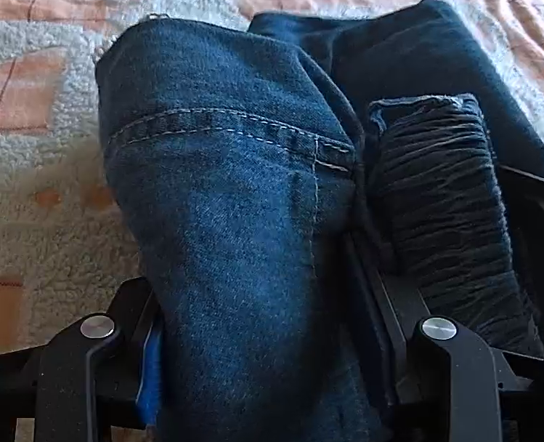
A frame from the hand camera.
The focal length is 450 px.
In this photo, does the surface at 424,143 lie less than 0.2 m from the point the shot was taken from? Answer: Yep
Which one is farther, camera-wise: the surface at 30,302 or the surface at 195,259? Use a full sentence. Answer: Between the surface at 30,302 and the surface at 195,259, the greater distance from the camera belongs to the surface at 30,302.
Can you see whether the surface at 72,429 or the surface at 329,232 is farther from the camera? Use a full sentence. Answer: Comparing how far the surface at 72,429 and the surface at 329,232 are from the camera, the farther is the surface at 329,232.
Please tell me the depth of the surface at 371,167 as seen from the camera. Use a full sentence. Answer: The distance from the camera to the surface at 371,167 is 0.12 m.
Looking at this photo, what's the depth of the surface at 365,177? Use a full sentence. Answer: The range from the camera to the surface at 365,177 is 0.12 m.
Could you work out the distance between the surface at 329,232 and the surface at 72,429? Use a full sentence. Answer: The surface at 72,429 lies at a distance from the surface at 329,232 of about 0.08 m.
